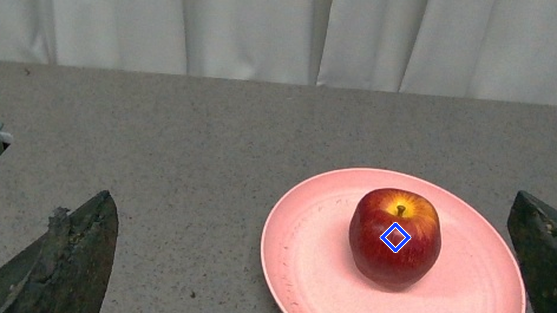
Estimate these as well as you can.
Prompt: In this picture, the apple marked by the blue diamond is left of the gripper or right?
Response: The answer is right.

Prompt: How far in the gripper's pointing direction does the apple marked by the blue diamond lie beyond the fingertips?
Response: Estimated 198 mm.

